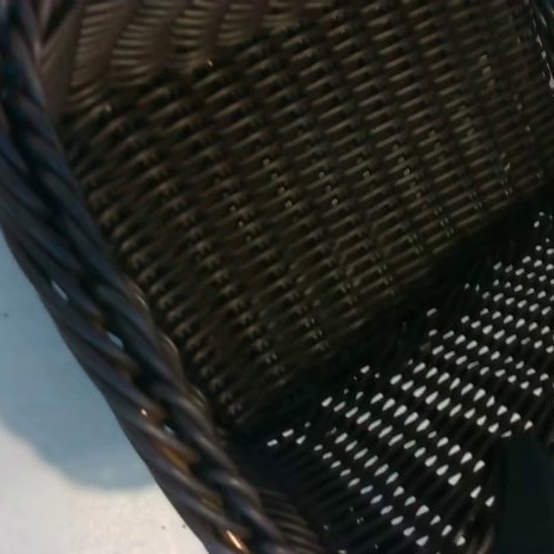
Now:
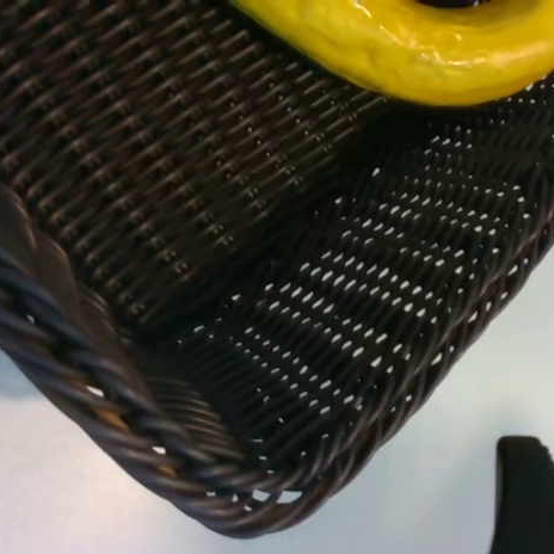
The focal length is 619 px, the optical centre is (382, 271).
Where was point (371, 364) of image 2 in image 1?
[471, 495]
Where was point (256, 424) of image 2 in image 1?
[352, 549]
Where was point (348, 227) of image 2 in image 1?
[441, 342]
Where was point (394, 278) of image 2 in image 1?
[490, 402]
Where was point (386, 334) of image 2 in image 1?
[484, 462]
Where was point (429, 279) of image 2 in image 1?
[528, 410]
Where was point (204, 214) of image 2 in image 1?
[306, 319]
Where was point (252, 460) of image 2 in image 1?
out of view
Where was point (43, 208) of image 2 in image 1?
[164, 307]
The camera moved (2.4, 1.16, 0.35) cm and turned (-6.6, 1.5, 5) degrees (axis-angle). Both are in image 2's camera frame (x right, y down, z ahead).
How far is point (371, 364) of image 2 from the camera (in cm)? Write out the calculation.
In image 1: (471, 495)
Lens distortion: small
Without the rotation = (471, 495) rotated by (6.6, -1.5, -5) degrees = (467, 409)
Parallax in x = 467 − 371 = 96 px
Pixels from centre = 467 − 382 = 85 px
Depth = (focal length × move right − pixels from centre × move ahead) ÷ parallax = (619 × 2.4 − 85 × 0.35) ÷ 96 = (1485.6 − 29.75) ÷ 96 = 1455.85 ÷ 96 = 15.2 cm
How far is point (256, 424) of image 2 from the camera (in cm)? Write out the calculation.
In image 1: (352, 549)
Lens distortion: small
Without the rotation = (352, 549) rotated by (6.6, -1.5, -5) degrees = (358, 470)
Parallax in x = 358 − 256 = 102 px
Pixels from centre = 358 − 382 = -24 px
Depth = (focal length × move right − pixels from centre × move ahead) ÷ parallax = (619 × 2.4 − (-24) × 0.35) ÷ 102 = (1485.6 − (-8.4)) ÷ 102 = 1494 ÷ 102 = 14.6 cm
